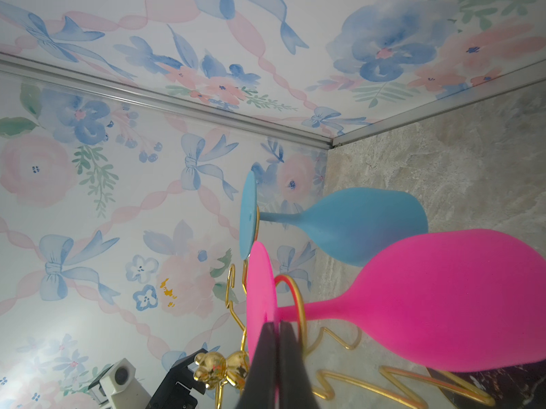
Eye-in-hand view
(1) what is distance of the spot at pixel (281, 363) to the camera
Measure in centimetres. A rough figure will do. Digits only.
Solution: 7
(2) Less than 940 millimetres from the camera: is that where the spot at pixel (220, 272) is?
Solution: Yes
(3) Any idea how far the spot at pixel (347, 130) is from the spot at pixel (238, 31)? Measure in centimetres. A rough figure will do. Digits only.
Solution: 39
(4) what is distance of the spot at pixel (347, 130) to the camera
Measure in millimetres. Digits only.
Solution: 618
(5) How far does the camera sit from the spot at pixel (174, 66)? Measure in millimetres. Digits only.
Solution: 442
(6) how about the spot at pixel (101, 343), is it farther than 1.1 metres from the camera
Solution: No
